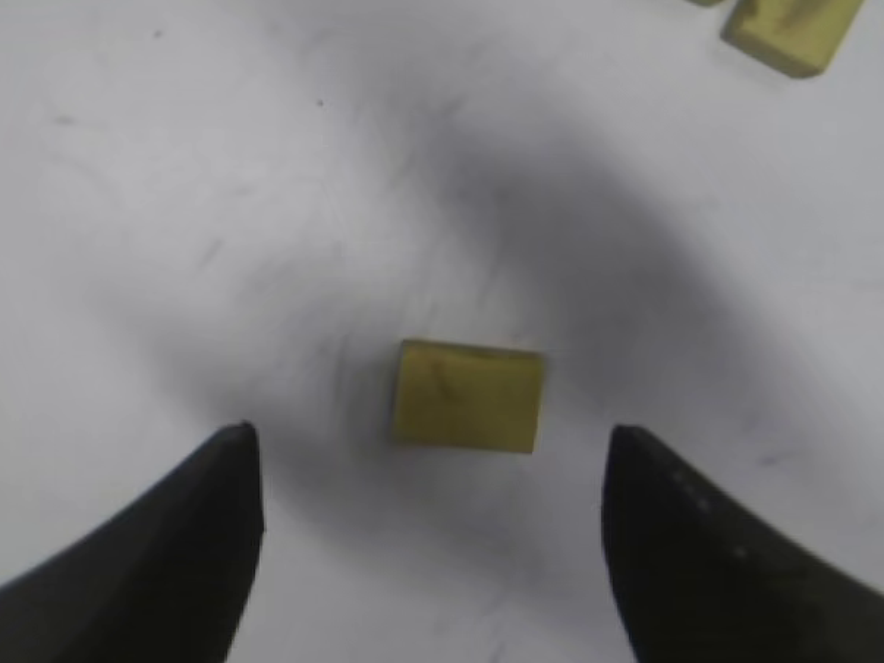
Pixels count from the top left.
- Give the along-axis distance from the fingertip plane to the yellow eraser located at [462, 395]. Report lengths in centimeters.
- 4.3 centimeters
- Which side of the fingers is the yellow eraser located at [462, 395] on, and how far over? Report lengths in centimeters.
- 0.8 centimeters to the right
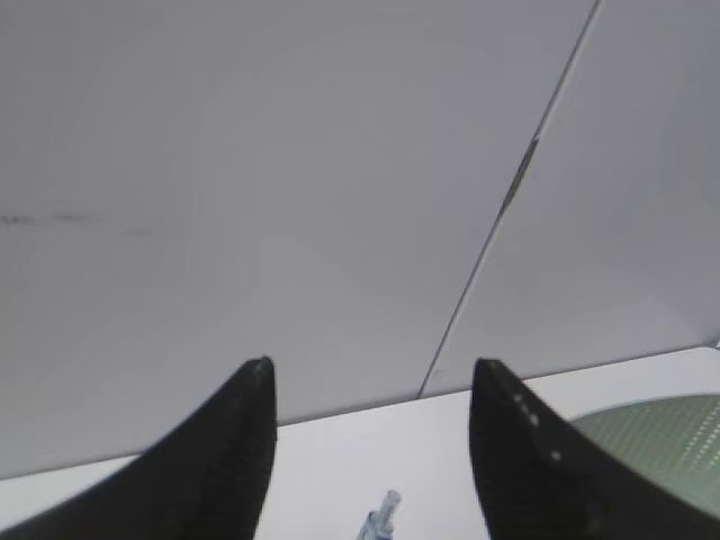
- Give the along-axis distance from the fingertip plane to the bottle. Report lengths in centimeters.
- 5.6 centimeters
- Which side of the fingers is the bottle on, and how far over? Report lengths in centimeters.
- 0.4 centimeters to the right
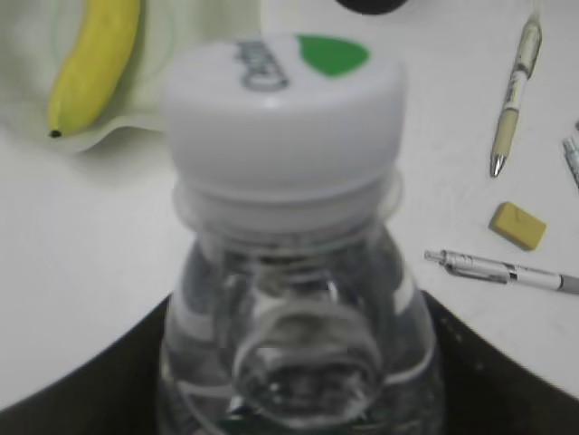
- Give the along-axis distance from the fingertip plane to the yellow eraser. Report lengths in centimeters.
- 19.0 centimeters
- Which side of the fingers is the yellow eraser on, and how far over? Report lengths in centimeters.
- 15.8 centimeters to the right
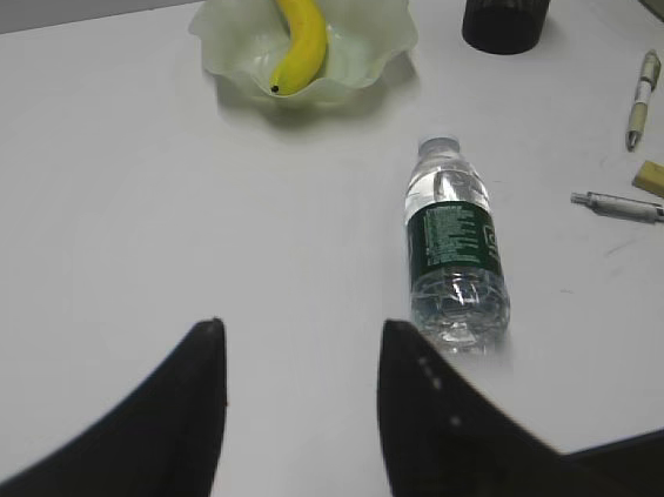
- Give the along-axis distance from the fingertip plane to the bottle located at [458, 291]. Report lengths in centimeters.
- 20.9 centimeters
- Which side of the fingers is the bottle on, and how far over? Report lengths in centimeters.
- 9.8 centimeters to the right
